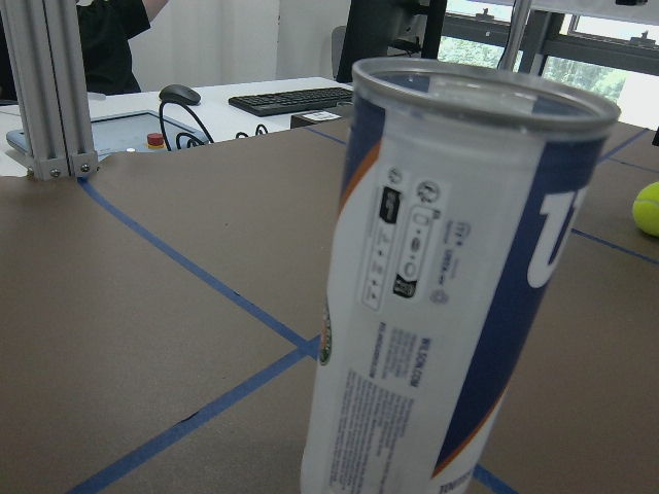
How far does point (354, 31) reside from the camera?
993mm

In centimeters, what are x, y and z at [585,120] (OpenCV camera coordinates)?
(5.9, -3.0, 11.1)

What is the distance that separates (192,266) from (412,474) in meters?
0.30

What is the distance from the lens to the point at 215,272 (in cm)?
41.6

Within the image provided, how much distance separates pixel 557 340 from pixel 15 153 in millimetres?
901

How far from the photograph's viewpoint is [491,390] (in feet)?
0.50

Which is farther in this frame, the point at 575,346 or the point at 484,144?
the point at 575,346

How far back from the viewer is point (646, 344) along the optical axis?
0.40 metres

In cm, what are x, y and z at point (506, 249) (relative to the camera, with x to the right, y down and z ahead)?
(4.6, 0.0, 12.5)

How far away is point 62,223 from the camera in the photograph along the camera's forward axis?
0.46 metres

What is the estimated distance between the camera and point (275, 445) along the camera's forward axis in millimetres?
272

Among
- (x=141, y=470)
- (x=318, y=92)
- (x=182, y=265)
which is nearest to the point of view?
(x=141, y=470)

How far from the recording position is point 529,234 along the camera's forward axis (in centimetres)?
12.4

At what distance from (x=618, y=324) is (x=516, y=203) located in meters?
0.37

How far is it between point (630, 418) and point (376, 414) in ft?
0.83

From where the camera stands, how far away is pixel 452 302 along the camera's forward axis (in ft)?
0.44

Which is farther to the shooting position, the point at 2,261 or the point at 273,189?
the point at 273,189

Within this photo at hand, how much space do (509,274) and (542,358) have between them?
273 mm

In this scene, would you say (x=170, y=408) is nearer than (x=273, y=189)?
Yes

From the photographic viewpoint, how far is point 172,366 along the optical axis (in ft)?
1.03

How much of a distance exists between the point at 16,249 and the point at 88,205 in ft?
0.32

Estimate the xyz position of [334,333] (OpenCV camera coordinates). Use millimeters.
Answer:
(2, 30, 166)

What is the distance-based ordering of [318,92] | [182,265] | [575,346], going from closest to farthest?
[575,346], [182,265], [318,92]
